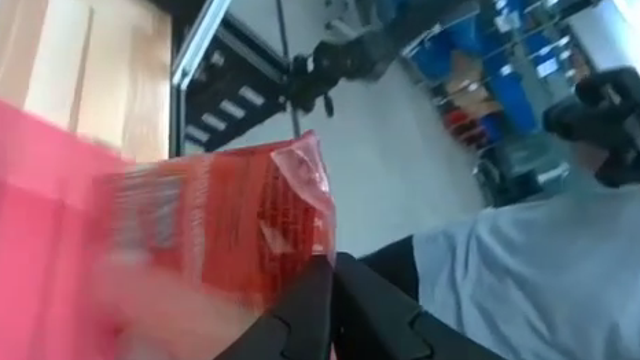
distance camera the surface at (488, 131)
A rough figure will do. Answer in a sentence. The depth of the surface at (488, 131) is 15 feet.
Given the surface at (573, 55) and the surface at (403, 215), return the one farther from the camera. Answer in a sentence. Of the pair the surface at (573, 55) and the surface at (403, 215), the one farther out is the surface at (573, 55).
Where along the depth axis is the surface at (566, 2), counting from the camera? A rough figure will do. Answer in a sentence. Seen from the camera, the surface at (566, 2) lies at a depth of 14 feet.
